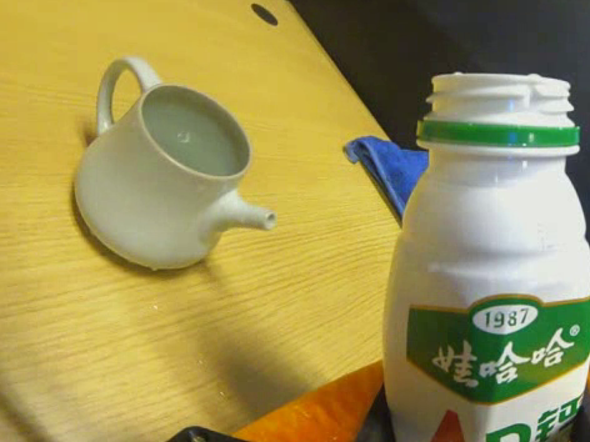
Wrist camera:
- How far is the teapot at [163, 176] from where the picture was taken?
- 16 centimetres.
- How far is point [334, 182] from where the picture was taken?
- 39 centimetres.
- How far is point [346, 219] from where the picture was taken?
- 36 centimetres.
